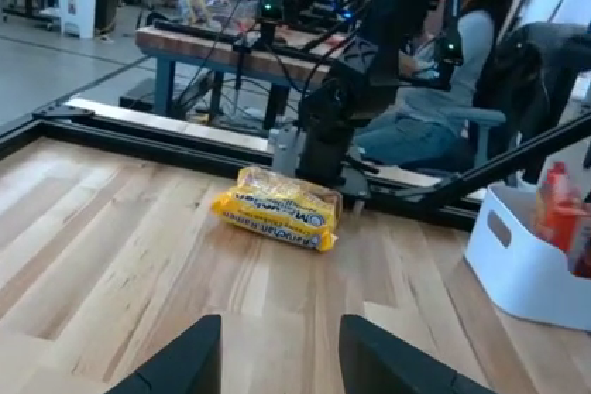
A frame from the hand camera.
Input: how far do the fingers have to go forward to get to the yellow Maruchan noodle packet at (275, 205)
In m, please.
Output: Approx. 0.365m.
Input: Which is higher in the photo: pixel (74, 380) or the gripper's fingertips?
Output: The gripper's fingertips.
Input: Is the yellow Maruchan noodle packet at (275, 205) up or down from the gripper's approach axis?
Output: Down.
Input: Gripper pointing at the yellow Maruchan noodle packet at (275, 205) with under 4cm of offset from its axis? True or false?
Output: False.
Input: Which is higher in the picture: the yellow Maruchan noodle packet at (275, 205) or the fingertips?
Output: The yellow Maruchan noodle packet at (275, 205).
